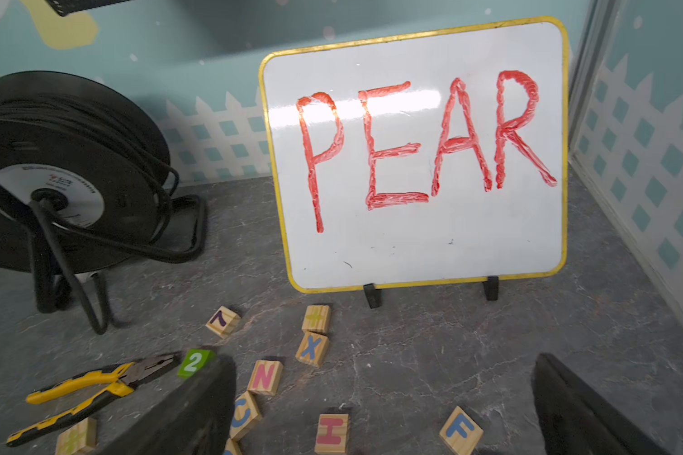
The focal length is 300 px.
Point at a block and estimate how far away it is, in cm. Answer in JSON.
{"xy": [462, 433], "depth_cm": 28.8}
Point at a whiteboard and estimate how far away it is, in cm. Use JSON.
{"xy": [383, 228], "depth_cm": 38.4}
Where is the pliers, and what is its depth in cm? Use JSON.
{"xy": [124, 376], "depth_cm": 36.9}
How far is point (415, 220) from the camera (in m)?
0.380
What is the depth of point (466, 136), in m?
0.360
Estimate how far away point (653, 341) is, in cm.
33.3
